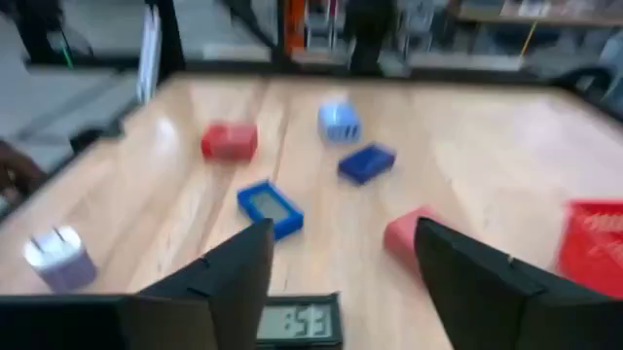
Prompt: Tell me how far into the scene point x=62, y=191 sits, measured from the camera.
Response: It's roughly 31.4 cm from the lens.

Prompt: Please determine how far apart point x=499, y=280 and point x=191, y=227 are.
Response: 26.1 cm or so.

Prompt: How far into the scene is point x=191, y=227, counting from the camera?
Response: Looks like 27.9 cm.

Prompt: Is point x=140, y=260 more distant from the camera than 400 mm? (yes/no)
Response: No.

